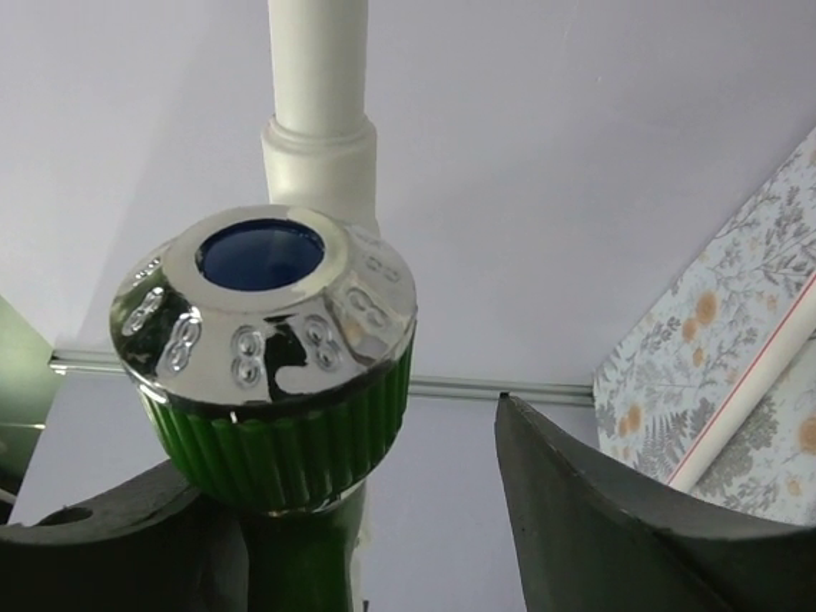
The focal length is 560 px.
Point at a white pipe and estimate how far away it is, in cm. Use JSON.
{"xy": [319, 135], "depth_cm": 15.2}
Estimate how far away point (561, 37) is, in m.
0.431
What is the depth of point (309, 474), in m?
0.075
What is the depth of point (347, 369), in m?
0.068
